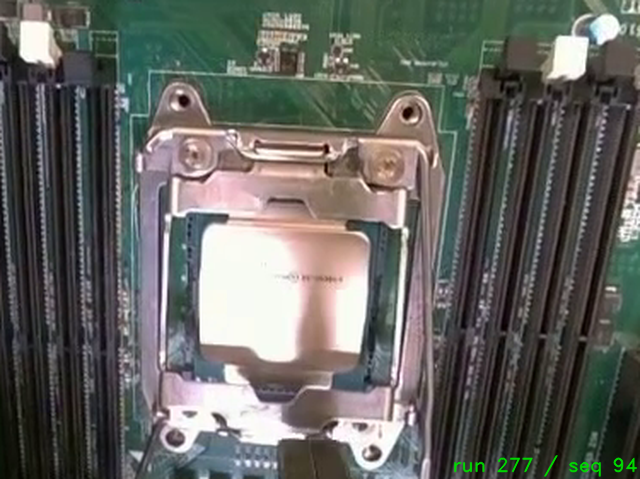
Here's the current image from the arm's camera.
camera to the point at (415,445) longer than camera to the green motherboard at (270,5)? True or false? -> True.
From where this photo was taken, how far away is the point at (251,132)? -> 162 mm.
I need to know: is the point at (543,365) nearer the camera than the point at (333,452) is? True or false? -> False.
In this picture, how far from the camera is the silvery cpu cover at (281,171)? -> 163 mm.
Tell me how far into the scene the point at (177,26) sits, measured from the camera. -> 160 mm.
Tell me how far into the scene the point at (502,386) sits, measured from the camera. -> 181 mm.
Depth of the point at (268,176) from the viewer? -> 163 mm.
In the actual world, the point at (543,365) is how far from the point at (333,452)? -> 69 mm.
